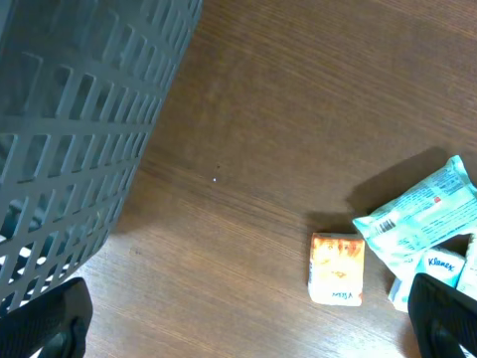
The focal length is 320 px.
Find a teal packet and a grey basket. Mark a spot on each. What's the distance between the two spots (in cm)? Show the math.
Teal packet: pixel (440, 210), depth ≈ 31.7 cm
Grey basket: pixel (58, 69), depth ≈ 15.6 cm
Offset across the image ≈ 29.3 cm
Depth offset = 31.7 - 15.6 = 16.1 cm
Total distance = √(offset across the image² + depth offset²) = √(29.3² + 16.1²) = 33.4 cm
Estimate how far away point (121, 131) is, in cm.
27.6
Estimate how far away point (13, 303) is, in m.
0.213
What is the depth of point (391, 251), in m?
0.328
